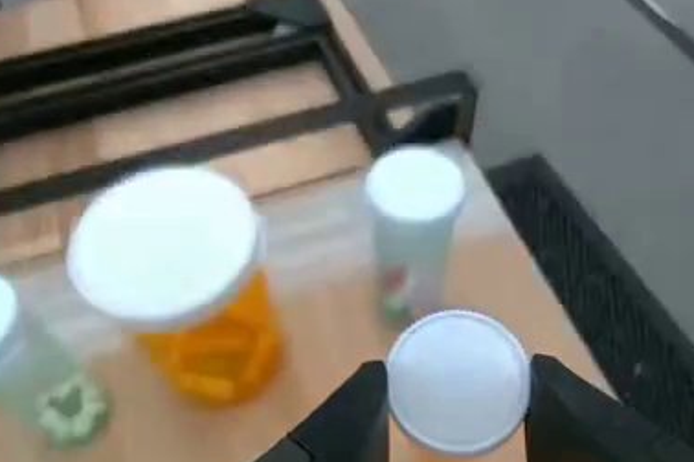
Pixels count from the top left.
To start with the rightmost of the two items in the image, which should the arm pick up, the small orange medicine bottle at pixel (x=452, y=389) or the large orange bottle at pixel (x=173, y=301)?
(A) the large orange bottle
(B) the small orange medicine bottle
B
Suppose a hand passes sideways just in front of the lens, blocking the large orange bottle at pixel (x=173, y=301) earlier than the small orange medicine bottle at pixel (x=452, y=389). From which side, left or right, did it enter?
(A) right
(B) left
B
